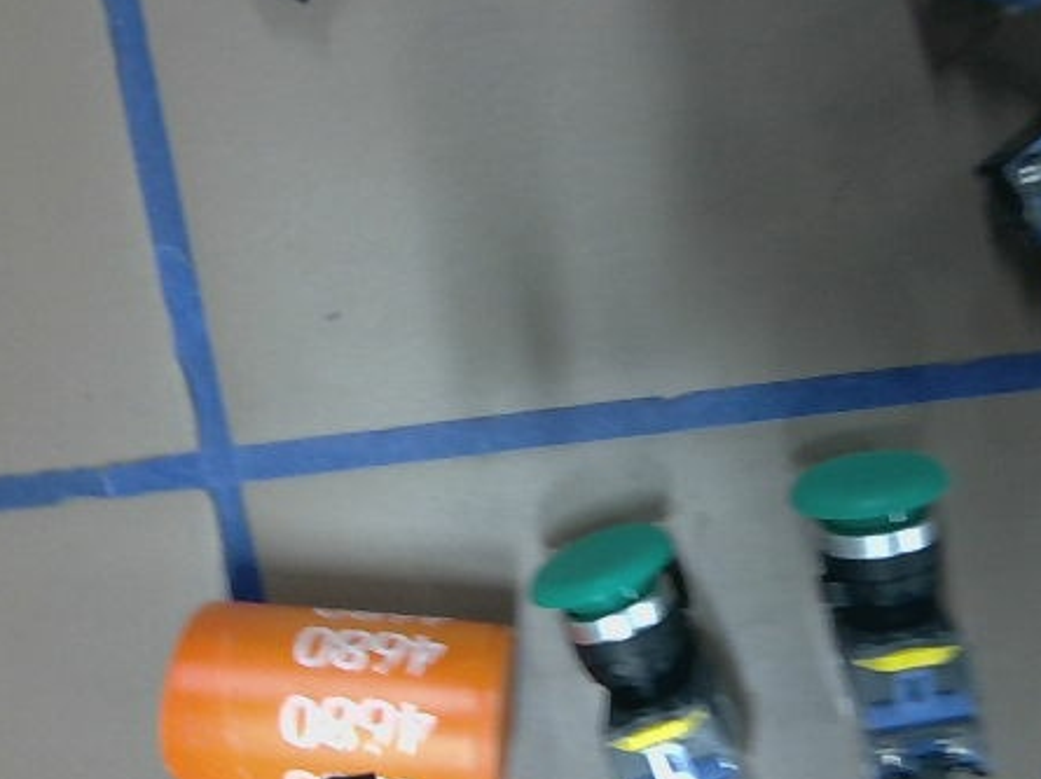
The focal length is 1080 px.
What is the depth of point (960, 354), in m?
0.279
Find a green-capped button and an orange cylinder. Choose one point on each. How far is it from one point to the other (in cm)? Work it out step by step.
Green-capped button: at (609, 567), depth: about 26.3 cm
Orange cylinder: at (288, 695), depth: about 25.7 cm
Difference in the image plane: about 8.1 cm
Depth difference = 26.3 - 25.7 = 0.6 cm
Distance = sqrt(difference in the image plane^2 + depth difference^2) = sqrt(8.1^2 + 0.6^2) = 8.1 cm
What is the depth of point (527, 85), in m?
0.270
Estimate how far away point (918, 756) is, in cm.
26.3
